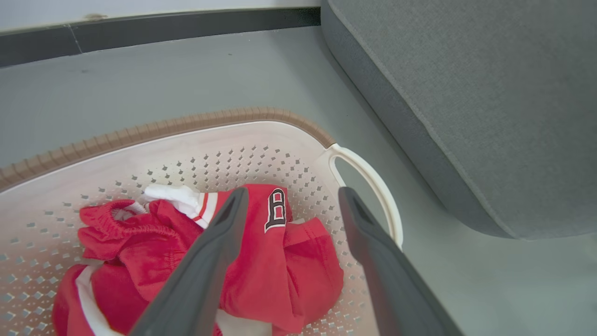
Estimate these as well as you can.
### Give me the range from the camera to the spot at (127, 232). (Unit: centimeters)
16.7 centimeters

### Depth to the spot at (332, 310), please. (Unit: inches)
9.1 inches

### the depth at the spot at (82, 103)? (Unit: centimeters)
28.1 centimeters

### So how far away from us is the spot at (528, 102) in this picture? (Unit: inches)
9.6 inches

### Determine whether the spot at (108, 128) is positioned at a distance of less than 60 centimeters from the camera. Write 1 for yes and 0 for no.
1

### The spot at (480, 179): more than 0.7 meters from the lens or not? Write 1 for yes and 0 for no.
0

